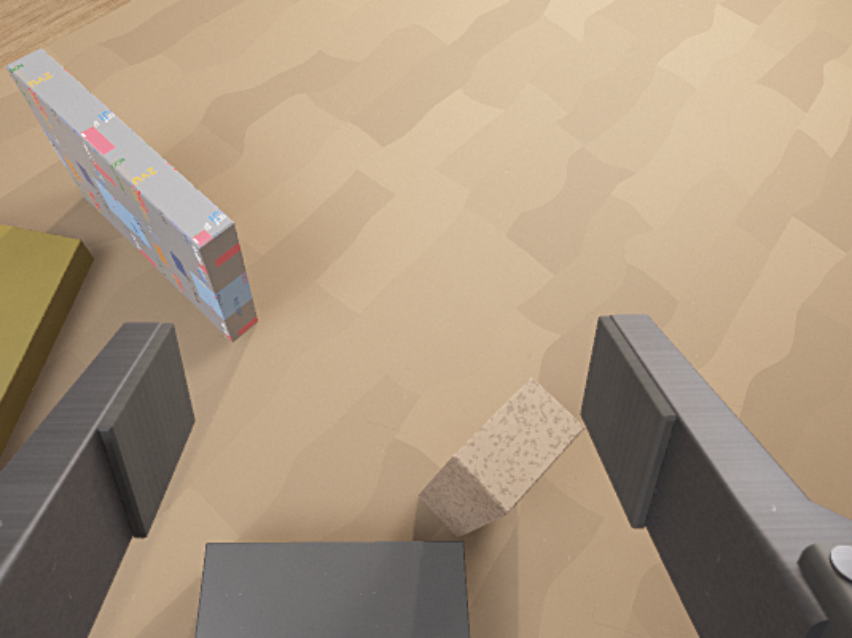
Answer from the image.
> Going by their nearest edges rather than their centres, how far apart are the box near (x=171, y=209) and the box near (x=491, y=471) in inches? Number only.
6
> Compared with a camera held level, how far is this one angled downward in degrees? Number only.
63
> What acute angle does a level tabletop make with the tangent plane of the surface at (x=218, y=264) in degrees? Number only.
90
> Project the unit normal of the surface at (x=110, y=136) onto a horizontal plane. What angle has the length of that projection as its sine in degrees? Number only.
0
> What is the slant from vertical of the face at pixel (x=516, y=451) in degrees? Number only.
90
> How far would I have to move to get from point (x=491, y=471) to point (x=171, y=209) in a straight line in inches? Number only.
7
